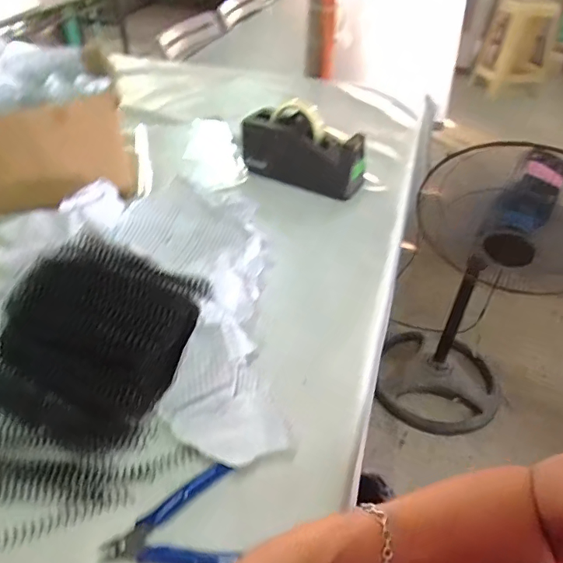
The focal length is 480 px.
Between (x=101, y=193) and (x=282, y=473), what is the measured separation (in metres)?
0.438

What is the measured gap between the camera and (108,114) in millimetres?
660

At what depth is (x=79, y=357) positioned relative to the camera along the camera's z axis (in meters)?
0.444

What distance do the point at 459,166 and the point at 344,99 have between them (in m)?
0.321

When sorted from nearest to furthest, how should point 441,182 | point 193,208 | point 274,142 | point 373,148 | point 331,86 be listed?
1. point 193,208
2. point 274,142
3. point 373,148
4. point 441,182
5. point 331,86

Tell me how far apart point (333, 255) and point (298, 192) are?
0.124 m

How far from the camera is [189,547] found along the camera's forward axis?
14.49 inches

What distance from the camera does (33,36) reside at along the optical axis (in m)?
2.319

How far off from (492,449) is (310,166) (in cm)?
93.7

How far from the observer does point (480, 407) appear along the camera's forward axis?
135.9cm

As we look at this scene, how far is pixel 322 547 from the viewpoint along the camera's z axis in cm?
25.8

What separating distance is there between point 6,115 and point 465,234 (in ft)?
2.881

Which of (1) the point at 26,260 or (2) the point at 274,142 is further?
(2) the point at 274,142

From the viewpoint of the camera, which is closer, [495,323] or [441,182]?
[441,182]

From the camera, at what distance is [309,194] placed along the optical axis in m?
0.768

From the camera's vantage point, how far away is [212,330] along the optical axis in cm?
49.1

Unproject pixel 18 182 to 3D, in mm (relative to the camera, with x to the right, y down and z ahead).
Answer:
(-359, -135, 661)

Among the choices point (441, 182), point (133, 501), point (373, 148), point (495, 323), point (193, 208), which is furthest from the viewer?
point (495, 323)

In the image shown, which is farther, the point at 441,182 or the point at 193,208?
the point at 441,182

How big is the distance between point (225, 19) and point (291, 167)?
136.2 centimetres

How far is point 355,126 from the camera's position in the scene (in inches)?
44.34

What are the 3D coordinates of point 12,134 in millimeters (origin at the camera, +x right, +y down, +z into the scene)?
(-348, -190, 625)

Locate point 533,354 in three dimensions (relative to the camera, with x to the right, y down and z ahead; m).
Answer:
(0.773, 0.226, 1.489)
